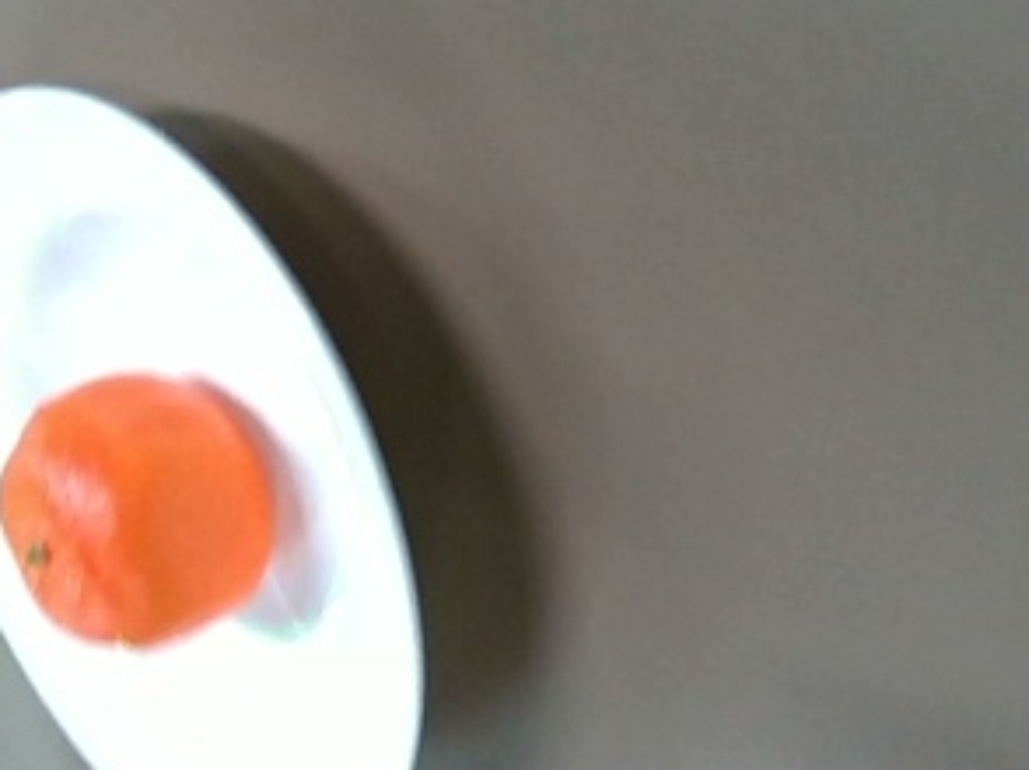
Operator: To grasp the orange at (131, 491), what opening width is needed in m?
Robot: 0.066 meters
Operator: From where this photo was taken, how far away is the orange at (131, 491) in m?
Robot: 0.319 meters
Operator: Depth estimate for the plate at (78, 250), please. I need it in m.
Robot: 0.363 meters
